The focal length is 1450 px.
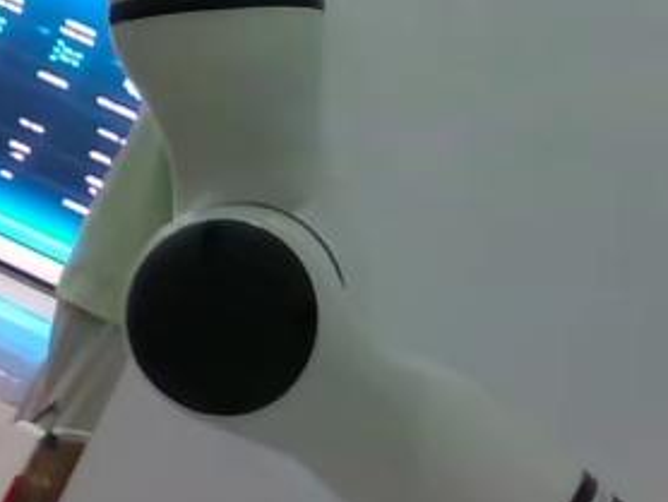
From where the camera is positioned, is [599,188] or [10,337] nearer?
[599,188]

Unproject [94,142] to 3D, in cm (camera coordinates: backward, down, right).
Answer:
(-384.3, -28.4, -61.9)

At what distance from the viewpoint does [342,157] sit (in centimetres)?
78.2

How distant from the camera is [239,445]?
768mm

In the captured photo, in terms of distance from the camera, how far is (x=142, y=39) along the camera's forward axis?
468mm

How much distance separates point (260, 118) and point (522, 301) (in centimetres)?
31.7

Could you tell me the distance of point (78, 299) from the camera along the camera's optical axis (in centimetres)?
259.5

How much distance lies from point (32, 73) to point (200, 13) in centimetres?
352.8

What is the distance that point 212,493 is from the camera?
0.766 m

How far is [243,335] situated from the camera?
451 mm

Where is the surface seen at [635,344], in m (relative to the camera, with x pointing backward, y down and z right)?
(-0.745, 0.049, 0.155)

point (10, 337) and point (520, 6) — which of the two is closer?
point (520, 6)

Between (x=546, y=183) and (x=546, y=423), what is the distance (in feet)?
0.410

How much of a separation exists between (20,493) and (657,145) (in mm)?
1127

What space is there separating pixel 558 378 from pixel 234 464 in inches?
6.79

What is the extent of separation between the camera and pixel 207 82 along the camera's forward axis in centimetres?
46.7

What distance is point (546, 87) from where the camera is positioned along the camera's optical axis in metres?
0.771

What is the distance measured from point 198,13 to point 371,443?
0.483 feet

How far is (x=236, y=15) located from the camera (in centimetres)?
46.1

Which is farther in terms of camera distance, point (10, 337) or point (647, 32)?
point (10, 337)

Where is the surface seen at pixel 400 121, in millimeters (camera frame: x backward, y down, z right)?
(-780, -70, 35)
